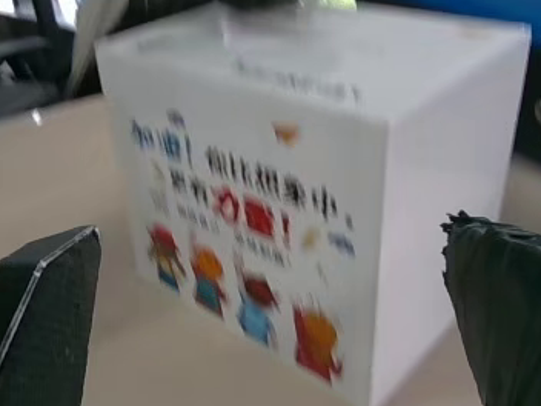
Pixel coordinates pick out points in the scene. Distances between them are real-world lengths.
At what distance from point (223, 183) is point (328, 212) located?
56 mm

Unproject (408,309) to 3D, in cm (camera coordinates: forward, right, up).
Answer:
(26.6, 5.8, -4.6)

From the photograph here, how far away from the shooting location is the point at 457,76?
0.238 metres

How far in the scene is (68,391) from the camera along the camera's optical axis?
81 millimetres

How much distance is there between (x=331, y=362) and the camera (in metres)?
0.273

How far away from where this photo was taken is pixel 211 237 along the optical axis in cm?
29.4

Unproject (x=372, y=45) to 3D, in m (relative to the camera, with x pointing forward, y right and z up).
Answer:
(0.268, 0.044, 0.069)

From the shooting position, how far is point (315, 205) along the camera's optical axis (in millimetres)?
240

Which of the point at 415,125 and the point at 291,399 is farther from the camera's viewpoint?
the point at 291,399

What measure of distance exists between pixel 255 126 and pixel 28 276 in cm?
17.8

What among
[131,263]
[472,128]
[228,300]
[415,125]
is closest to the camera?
[415,125]

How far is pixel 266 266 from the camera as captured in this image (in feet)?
0.901

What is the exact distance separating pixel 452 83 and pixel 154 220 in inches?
6.57

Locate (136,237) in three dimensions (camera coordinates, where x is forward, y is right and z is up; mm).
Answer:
(344, -77, -20)

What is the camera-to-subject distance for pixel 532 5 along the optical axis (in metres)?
0.399

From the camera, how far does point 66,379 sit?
0.081 meters

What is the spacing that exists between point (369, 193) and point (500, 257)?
0.440 feet

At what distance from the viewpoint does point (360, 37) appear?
0.916ft

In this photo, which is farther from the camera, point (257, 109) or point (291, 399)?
point (291, 399)

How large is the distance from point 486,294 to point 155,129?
0.221 meters

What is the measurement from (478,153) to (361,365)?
10.4 cm

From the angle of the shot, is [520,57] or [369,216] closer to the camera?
[369,216]

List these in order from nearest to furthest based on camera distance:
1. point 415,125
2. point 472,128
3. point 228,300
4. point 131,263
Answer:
point 415,125, point 472,128, point 228,300, point 131,263
